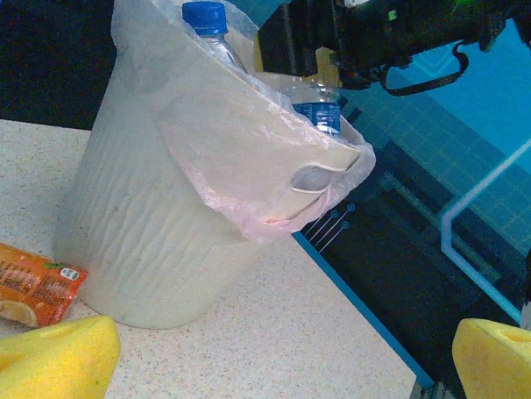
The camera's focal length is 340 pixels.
Q: Tell me the gap between the fingertips and the bottle at (205, 17).
A: 22.4 centimetres
Q: how much do we shift the wrist sideways to center the fingers on the blue label
A: right by 3.4 centimetres
Q: Quick check: fingertips to the blue label, along the approach axis, how far?
A: 24.3 centimetres
